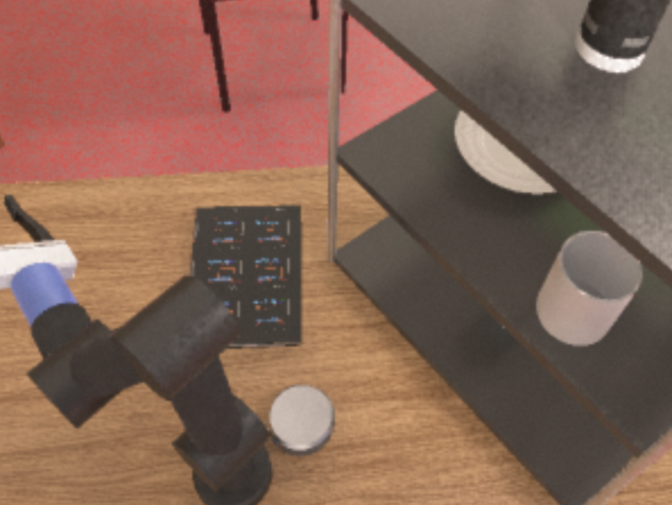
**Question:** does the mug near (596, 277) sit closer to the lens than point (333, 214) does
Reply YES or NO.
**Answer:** YES

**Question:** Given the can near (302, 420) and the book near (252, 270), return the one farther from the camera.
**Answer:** book

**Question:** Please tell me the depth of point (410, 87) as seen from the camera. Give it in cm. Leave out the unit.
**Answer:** 239.6

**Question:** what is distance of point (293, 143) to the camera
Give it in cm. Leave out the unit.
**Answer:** 225.1

